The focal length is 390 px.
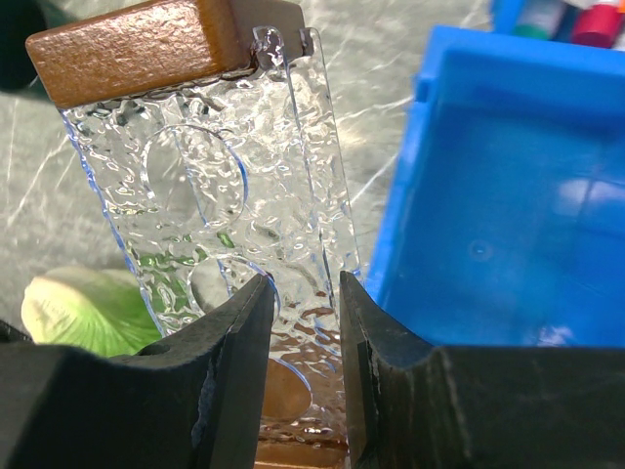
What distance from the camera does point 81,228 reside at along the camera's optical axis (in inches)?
16.77

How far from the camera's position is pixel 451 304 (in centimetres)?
32.7

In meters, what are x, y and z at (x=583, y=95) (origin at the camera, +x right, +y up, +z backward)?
(0.157, 0.081, -0.225)

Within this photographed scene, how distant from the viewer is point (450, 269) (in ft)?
1.067

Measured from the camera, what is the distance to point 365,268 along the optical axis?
1.133ft

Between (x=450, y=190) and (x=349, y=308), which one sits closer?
(x=349, y=308)

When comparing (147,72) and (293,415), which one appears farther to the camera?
(293,415)

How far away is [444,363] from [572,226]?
1.064 feet

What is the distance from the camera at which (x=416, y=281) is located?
1.095 ft

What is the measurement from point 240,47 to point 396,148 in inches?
9.93

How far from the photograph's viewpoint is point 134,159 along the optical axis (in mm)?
121

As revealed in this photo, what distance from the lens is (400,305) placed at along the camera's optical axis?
0.339 meters

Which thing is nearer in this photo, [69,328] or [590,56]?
[590,56]

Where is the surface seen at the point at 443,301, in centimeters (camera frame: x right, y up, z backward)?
(10.7, -5.9, -32.9)

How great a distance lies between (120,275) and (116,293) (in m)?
0.029

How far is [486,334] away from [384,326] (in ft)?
0.888

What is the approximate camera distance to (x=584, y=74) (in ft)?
0.657

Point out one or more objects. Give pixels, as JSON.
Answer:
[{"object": "clear wall", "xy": [226, 176]}]
